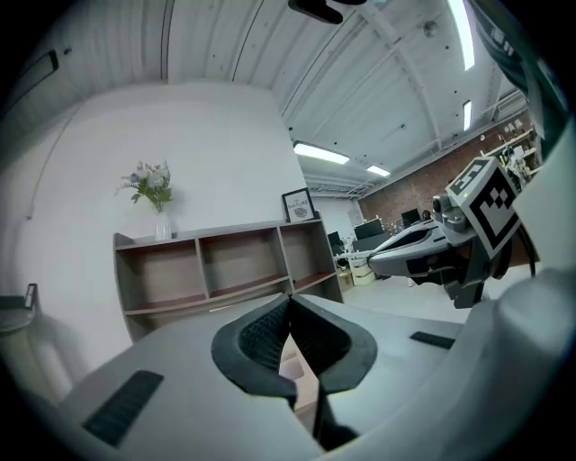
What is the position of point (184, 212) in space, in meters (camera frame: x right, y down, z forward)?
(-0.480, -0.082, 0.534)

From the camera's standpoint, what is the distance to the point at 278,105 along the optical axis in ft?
4.938

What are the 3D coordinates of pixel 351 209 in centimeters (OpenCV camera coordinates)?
(256.1, -84.0, 521.8)

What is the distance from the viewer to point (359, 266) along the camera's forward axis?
297.6 cm

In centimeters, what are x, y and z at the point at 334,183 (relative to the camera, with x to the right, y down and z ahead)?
(143.0, -146.1, 400.6)

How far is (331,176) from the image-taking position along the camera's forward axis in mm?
3857

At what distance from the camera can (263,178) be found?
0.777 metres

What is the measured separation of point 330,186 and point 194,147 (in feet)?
14.330

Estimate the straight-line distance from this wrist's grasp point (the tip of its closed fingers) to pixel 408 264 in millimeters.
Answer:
126

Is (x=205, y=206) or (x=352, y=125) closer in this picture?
(x=205, y=206)

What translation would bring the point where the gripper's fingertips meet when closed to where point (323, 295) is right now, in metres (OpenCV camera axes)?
(0.202, 0.341, 0.645)

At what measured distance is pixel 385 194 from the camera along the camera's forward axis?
15.366 ft

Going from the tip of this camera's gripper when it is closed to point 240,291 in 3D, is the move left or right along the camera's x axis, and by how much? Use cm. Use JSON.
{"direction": "left", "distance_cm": 17.9}

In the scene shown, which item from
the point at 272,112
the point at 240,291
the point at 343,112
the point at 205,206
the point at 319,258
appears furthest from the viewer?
the point at 343,112

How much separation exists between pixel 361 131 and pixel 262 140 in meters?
2.537

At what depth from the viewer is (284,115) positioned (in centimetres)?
168.8

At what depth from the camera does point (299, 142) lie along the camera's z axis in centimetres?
174.1

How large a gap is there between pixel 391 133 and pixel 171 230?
158.57 inches

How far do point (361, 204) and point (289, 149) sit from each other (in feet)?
18.097

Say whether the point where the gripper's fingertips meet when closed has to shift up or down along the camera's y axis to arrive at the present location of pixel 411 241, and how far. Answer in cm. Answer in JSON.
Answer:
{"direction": "up", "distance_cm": 3.6}

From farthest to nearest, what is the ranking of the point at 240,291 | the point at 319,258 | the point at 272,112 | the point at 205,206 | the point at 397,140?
1. the point at 397,140
2. the point at 272,112
3. the point at 319,258
4. the point at 205,206
5. the point at 240,291

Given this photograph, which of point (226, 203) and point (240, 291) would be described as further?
point (226, 203)

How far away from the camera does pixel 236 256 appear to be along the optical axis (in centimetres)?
59.7

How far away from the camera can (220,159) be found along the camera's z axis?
2.226 feet

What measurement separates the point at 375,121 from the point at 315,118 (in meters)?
1.275

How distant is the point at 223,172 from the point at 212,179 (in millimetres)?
75

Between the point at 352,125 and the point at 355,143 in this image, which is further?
the point at 355,143
